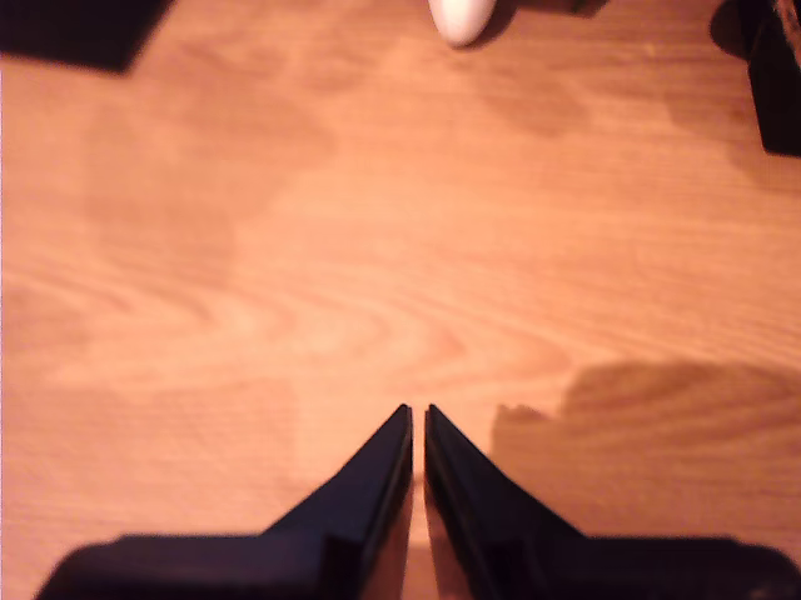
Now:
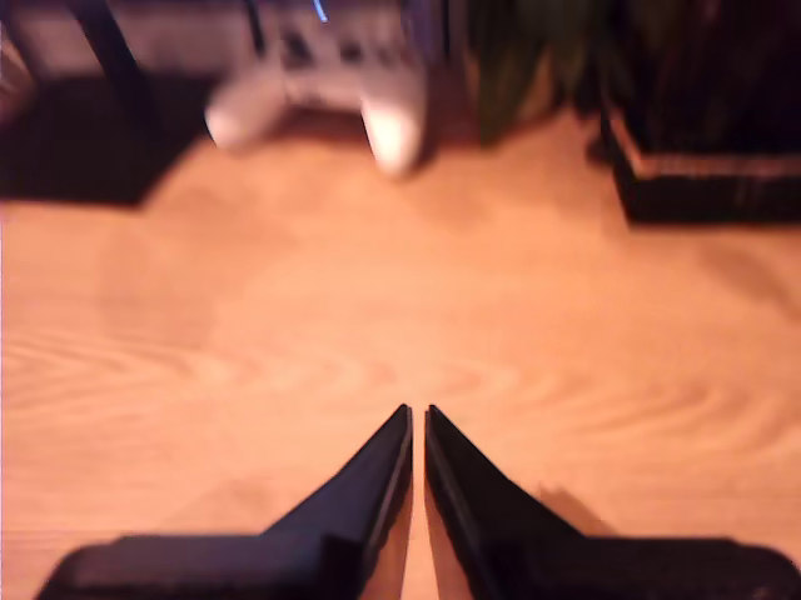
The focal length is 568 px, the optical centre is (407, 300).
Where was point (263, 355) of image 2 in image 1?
[298, 302]
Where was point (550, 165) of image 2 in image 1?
[664, 37]
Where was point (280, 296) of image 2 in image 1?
[314, 219]
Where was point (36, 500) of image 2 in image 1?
[50, 475]
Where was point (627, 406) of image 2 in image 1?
[744, 407]
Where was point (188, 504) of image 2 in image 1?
[224, 492]
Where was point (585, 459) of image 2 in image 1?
[688, 473]
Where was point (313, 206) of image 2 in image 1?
[349, 83]
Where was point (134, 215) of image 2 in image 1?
[118, 80]
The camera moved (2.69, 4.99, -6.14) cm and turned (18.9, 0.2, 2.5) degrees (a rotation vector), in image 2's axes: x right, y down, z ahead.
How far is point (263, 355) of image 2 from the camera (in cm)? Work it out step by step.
Same point in image 1: (298, 302)
Lens distortion: small
Corrected for the turn = (298, 302) rotated by (-18.9, -0.2, -2.5) degrees = (294, 502)
Shift in y = 502 - 355 = 147 px
Pixels from centre = 502 - 300 = 202 px
Depth = (focal length * move down - pixels from centre * move ahead) / shift = (568 * 4.99 - 202 * (-6.14)) / 147 = (2834.32 - (-1240.28)) / 147 = 4074.6 / 147 = 27.7 cm
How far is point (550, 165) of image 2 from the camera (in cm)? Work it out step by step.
Same point in image 1: (664, 37)
Lens distortion: small
Corrected for the turn = (664, 37) rotated by (-18.9, -0.2, -2.5) degrees = (632, 231)
Shift in x = 632 - 550 = 82 px
Pixels from centre = 632 - 407 = 225 px
Depth = (focal length * move right - pixels from centre * move ahead) / shift = (568 * 2.69 - 225 * (-6.14)) / 82 = (1527.92 - (-1381.5)) / 82 = 2909.42 / 82 = 35.5 cm
